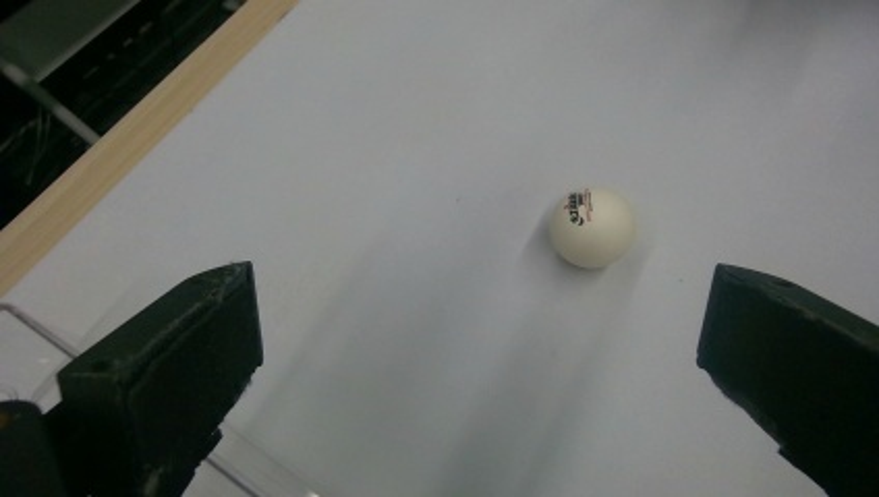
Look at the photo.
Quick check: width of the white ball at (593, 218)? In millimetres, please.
38 mm

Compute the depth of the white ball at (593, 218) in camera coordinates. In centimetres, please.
20.8 cm

